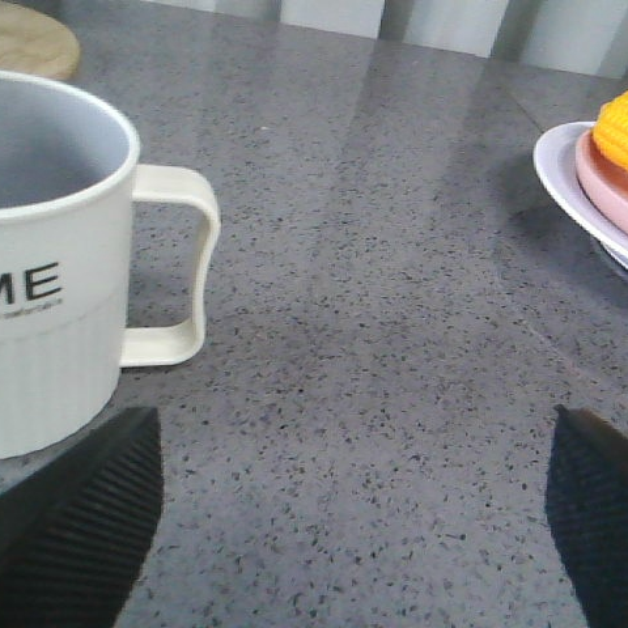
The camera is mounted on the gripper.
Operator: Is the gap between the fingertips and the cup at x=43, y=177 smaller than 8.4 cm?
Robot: No.
